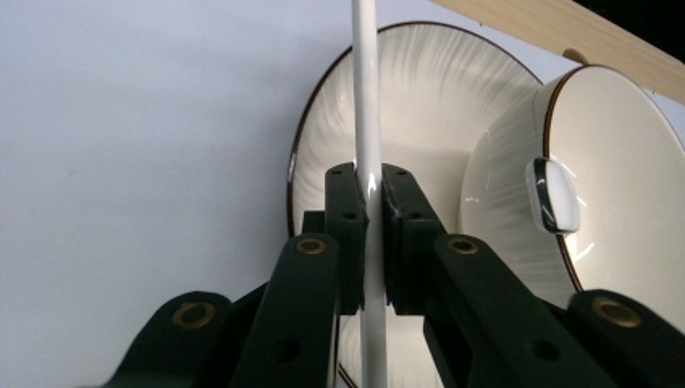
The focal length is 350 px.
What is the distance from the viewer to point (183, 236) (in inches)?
4.91

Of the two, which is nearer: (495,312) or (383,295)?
(495,312)

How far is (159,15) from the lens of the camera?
0.14m

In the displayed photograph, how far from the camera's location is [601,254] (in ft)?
0.54

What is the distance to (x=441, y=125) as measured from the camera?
0.598 feet

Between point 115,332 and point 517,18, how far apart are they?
34.1cm

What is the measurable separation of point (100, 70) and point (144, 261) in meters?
0.07

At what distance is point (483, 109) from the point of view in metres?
0.19

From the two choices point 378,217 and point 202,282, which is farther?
point 202,282

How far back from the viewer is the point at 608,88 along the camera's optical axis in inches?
5.55

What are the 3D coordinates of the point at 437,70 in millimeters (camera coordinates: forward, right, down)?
(177, 48, -63)

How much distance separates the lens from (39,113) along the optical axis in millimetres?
114

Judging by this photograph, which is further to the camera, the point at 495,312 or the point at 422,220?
the point at 422,220

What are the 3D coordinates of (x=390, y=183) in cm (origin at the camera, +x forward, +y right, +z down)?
(9.7, 1.3, -0.3)

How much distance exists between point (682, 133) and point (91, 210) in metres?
0.45

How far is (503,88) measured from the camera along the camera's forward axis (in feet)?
0.62

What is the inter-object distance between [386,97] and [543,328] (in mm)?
132

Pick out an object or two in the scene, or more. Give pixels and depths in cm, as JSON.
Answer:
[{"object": "thin white stick", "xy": [367, 122], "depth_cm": 10.4}, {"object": "white bowl", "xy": [614, 185], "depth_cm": 16.6}]
